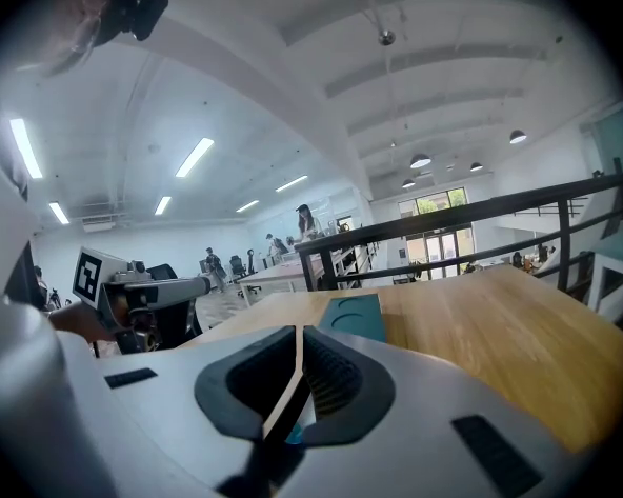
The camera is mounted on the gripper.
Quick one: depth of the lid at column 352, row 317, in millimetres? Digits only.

373

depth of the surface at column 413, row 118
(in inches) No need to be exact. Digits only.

130

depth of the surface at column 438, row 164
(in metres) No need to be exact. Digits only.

5.32

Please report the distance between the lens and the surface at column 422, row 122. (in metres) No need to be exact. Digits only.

3.48

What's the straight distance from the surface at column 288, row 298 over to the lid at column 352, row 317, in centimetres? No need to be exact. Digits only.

52

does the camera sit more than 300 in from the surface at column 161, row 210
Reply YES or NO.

NO

